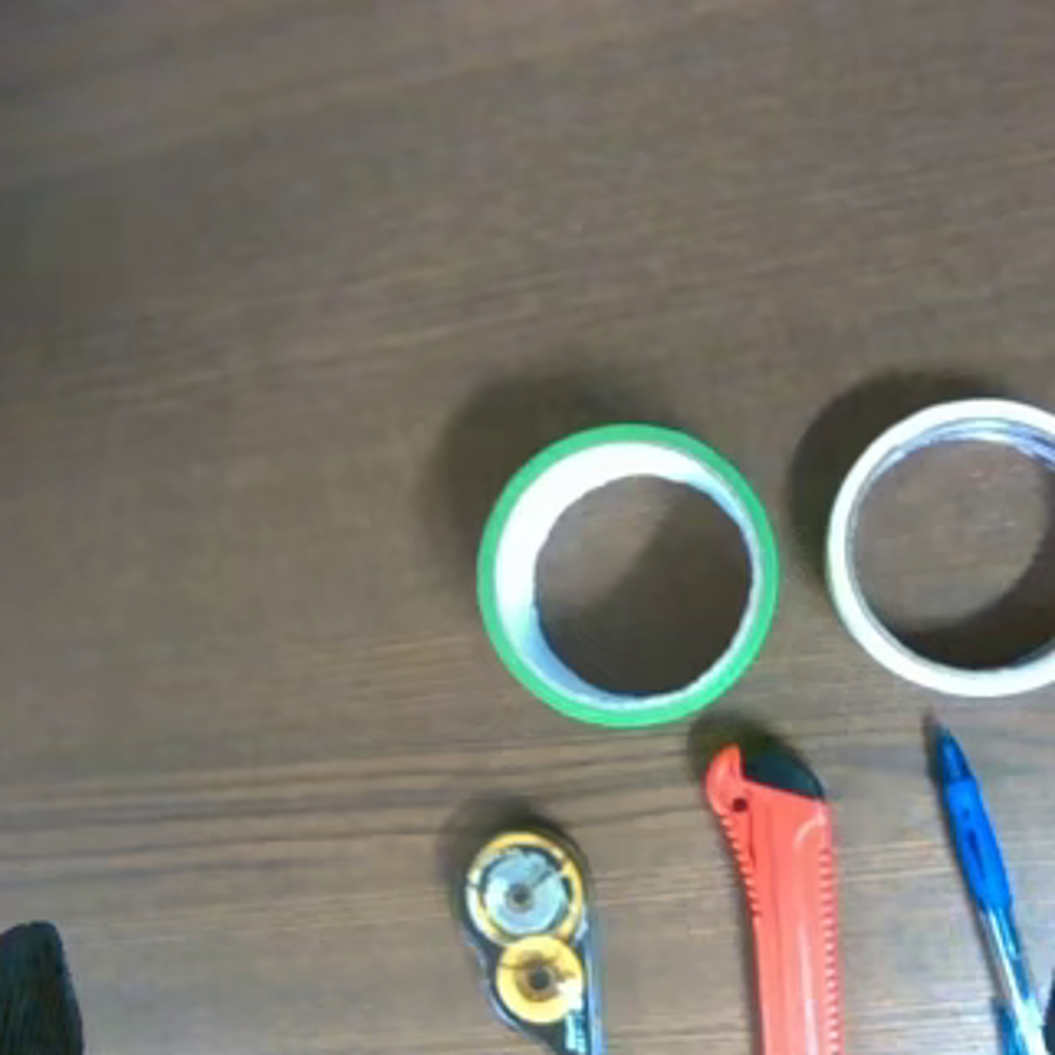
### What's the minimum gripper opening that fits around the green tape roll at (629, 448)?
around 88 mm

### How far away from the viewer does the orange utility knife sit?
around 339 mm

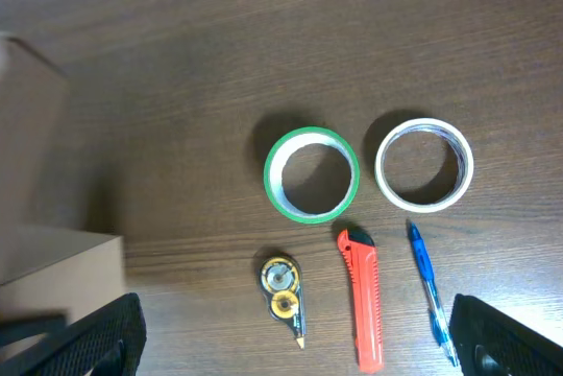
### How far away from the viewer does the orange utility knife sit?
around 338 mm

